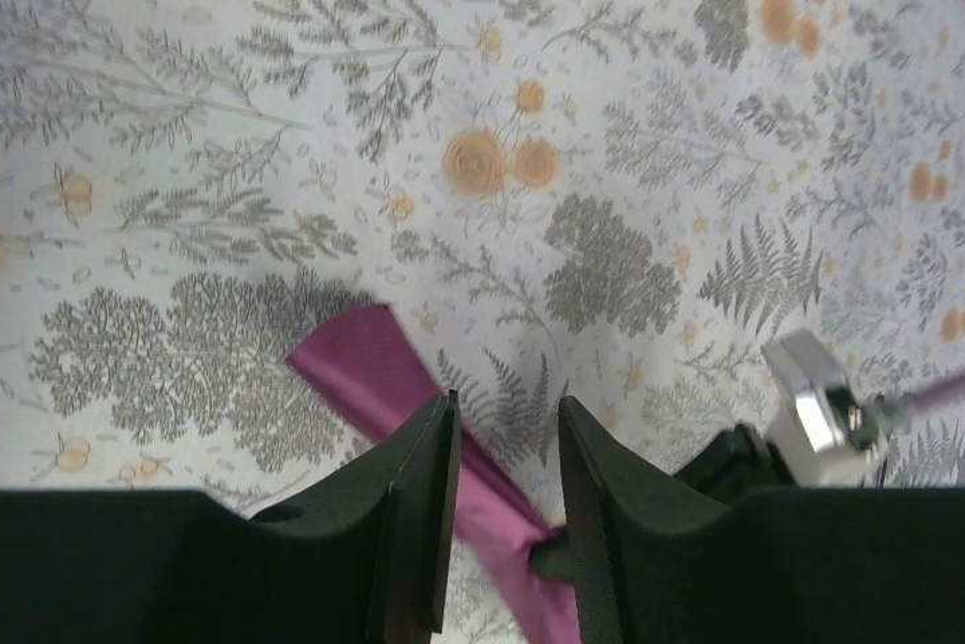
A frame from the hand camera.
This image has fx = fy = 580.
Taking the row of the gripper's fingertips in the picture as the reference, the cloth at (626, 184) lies above it.
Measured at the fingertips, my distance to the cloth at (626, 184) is 27.8 cm.
